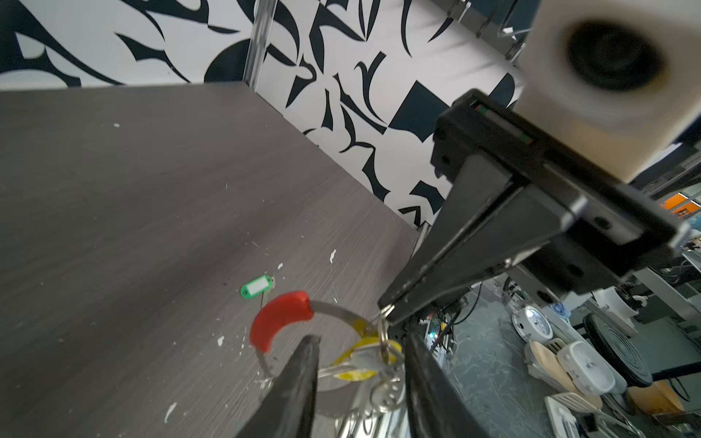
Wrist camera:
[request] How far apart sideways are the gripper tips and the green-tagged key, and in what direction?
[reply] Left: 158 mm
[request] distance from camera to the green-tagged key?
[reply] 385 mm
